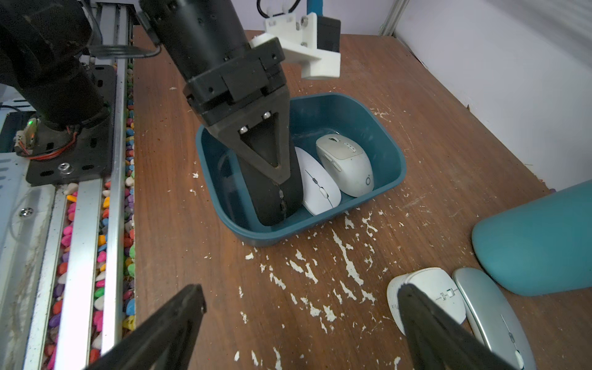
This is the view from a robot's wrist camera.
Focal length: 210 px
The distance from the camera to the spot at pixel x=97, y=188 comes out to 241 millimeters.
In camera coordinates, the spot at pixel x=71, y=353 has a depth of 171 millimeters.
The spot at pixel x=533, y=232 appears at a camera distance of 239 millimeters.
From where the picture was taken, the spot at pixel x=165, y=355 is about 76 millimeters away.
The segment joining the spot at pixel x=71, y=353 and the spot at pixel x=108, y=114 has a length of 255 millimeters.
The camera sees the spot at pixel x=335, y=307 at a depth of 226 millimeters.
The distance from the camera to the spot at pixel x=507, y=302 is 249 millimeters.
